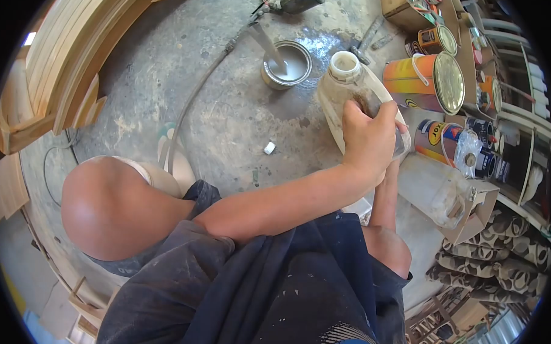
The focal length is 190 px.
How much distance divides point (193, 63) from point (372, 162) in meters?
0.527

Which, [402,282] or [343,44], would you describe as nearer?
[402,282]

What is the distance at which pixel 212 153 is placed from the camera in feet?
1.769

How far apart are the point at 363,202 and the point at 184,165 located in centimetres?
57.7

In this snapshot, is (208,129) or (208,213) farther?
(208,129)

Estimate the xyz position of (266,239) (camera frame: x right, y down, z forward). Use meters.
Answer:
(-0.011, 0.085, 0.226)

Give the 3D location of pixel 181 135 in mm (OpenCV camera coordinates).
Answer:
(-279, -111, 502)

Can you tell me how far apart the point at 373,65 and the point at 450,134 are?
13.95 inches

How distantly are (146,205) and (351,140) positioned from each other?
0.237m

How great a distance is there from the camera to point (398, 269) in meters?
0.191

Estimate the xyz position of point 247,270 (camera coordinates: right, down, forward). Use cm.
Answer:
(-2.9, 10.2, 17.4)

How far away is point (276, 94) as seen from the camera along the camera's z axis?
499 mm

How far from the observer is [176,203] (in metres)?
0.230

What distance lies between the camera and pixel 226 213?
0.739 feet

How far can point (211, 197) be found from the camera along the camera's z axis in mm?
318

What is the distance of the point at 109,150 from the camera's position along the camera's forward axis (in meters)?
0.490

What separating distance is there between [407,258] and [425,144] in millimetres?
547

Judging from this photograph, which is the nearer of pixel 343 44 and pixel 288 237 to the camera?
pixel 288 237

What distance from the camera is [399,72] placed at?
417 mm

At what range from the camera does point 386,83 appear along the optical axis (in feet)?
1.627

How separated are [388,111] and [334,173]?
0.311ft
